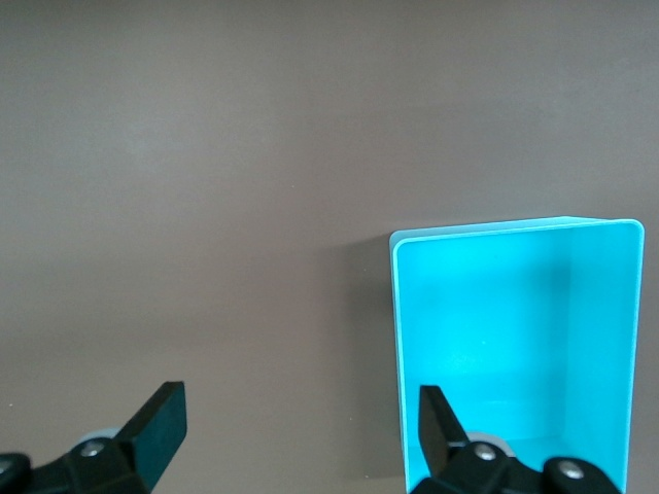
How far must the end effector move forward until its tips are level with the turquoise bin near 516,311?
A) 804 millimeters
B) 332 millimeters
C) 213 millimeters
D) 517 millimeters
B) 332 millimeters
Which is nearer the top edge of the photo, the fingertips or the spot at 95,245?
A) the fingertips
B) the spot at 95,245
B) the spot at 95,245
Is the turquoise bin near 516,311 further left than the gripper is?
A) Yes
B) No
B) No
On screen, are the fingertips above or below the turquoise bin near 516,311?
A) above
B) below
B) below
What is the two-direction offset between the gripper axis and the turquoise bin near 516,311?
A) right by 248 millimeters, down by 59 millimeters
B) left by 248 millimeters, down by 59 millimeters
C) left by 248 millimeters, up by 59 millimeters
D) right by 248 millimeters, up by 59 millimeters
A) right by 248 millimeters, down by 59 millimeters
